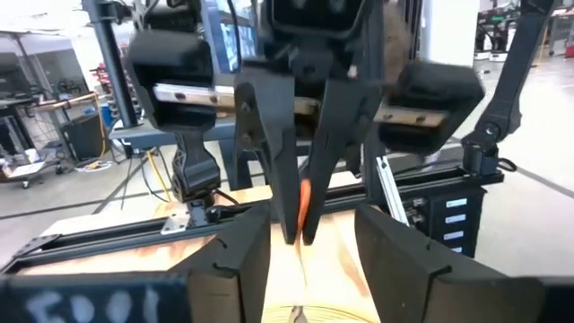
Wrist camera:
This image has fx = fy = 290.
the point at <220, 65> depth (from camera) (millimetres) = 897
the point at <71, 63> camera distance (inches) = 171.8
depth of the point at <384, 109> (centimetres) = 16.8
